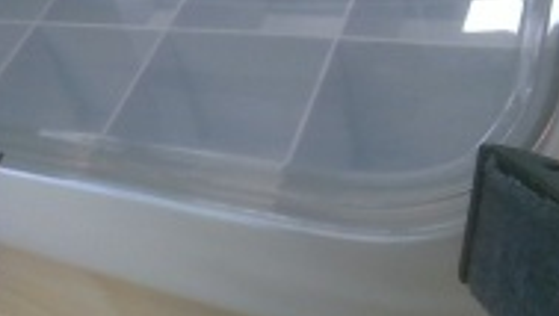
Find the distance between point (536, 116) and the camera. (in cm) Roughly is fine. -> Roughly 15cm.
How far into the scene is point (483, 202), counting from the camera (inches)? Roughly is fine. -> 4in.
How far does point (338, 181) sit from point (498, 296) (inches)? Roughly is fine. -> Approximately 2in.
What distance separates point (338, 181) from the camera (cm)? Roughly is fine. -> I'd say 15cm.
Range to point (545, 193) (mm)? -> 83mm, roughly.
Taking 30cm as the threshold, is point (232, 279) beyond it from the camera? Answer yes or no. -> No
